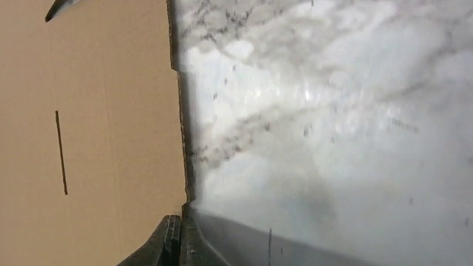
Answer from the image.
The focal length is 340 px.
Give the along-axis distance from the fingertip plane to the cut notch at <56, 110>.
It's 11.2 cm.
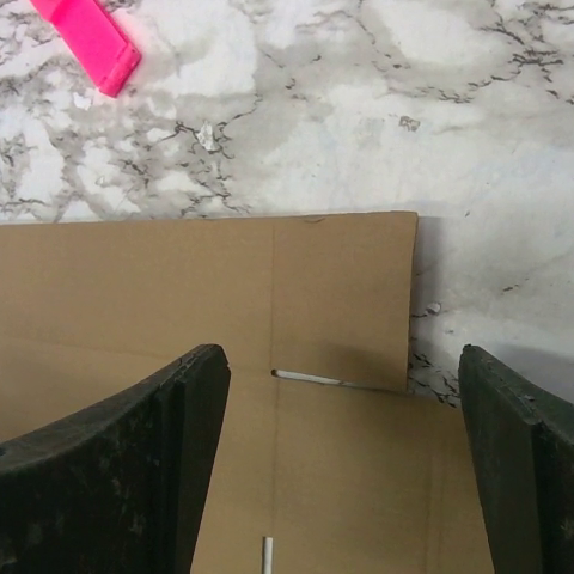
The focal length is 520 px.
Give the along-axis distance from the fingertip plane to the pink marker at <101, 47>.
It's 15.7 cm.
